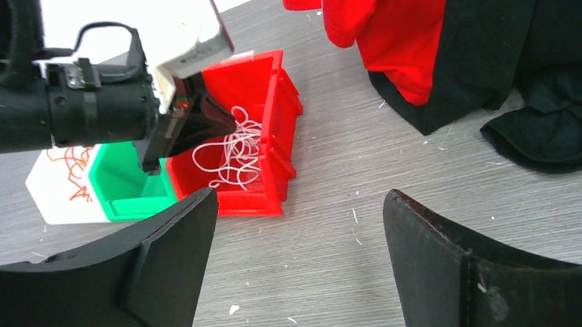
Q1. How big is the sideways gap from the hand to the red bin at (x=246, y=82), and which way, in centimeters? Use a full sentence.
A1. I need to move sideways to line up with the red bin at (x=246, y=82), and the move is 6.8 cm left.

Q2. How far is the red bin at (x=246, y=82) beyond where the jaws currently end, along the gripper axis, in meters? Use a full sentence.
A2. Looking down the gripper's axis, the fingertips are behind the red bin at (x=246, y=82) by 0.262 m.

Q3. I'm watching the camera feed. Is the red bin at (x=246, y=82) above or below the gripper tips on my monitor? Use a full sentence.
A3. In the camera image, the red bin at (x=246, y=82) is above the gripper tips.

